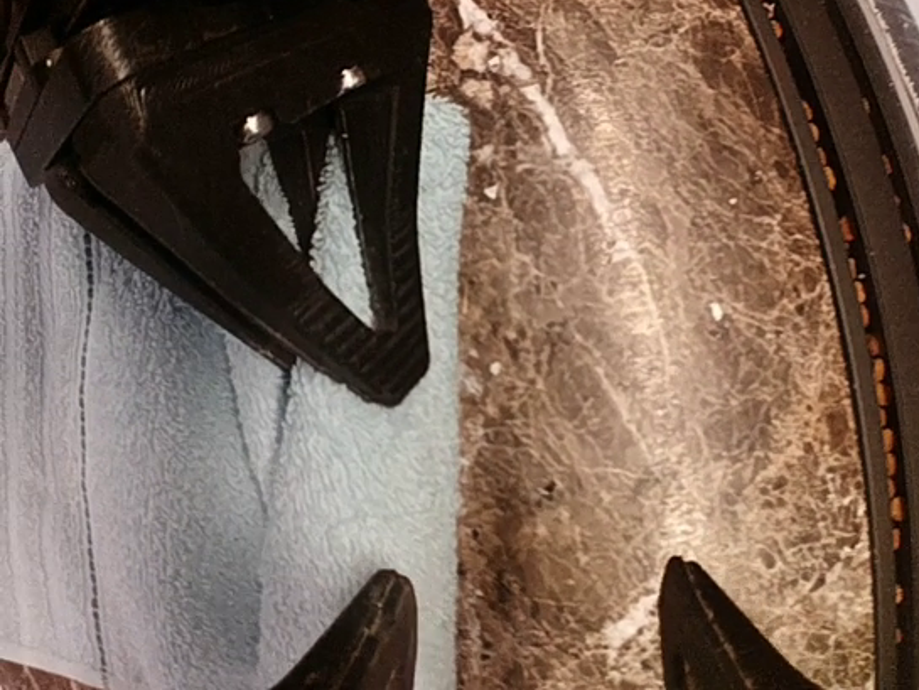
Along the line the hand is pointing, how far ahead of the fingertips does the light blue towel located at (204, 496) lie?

Around 1.0 inches forward.

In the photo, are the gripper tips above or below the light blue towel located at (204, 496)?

In the photo, the gripper tips are below the light blue towel located at (204, 496).

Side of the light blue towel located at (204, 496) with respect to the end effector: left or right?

Looks like left.

